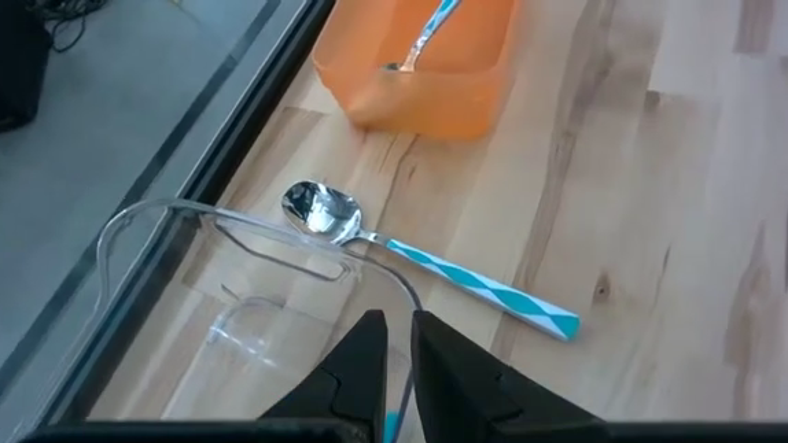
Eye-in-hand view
gripper lateral delta to the light-blue-handled spoon near column 430, row 261 - right: 3.3 cm
the light-blue-handled spoon near column 430, row 261 forward offset from fingertips along the gripper's axis - 15.7 cm
